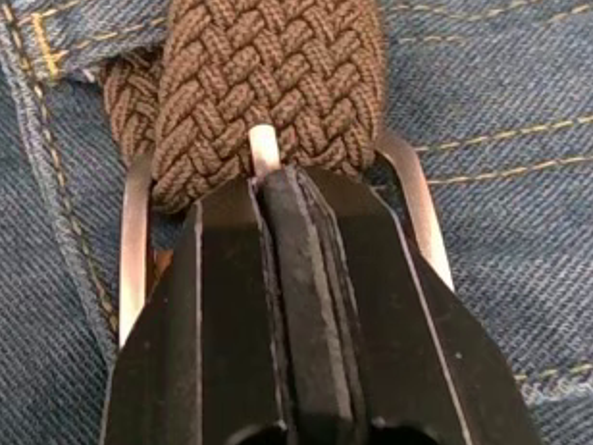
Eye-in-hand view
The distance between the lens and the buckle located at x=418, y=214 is 90 millimeters.
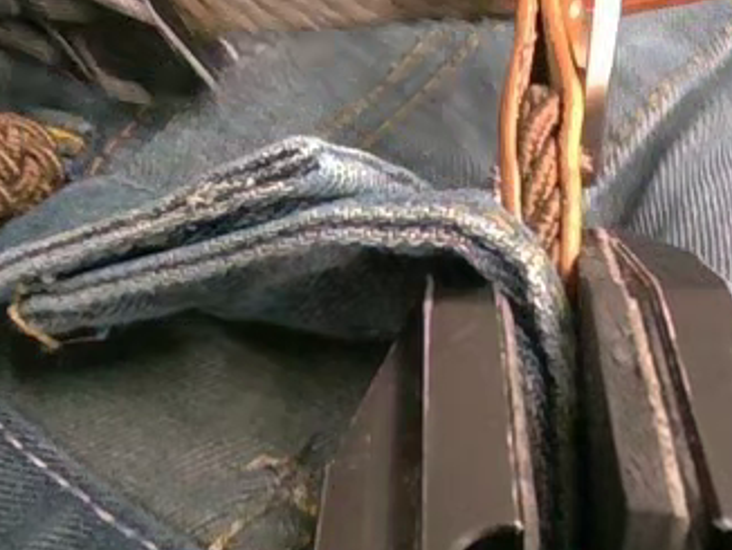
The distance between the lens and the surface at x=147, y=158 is 135 millimeters.
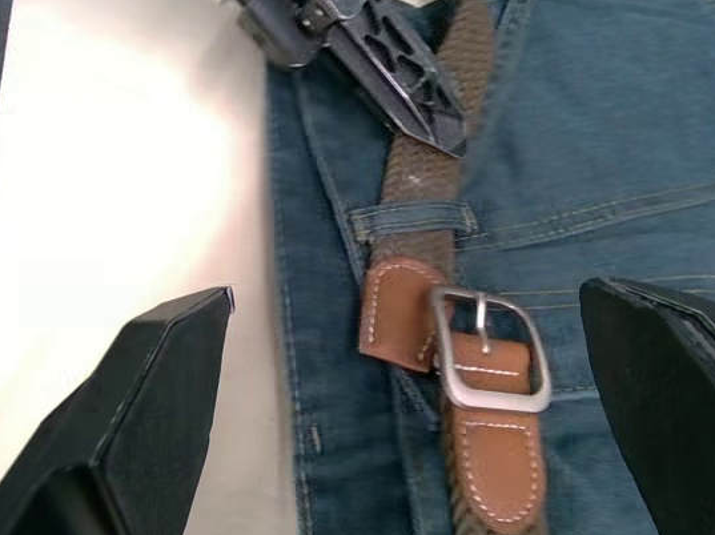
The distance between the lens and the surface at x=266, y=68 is 207 millimeters.
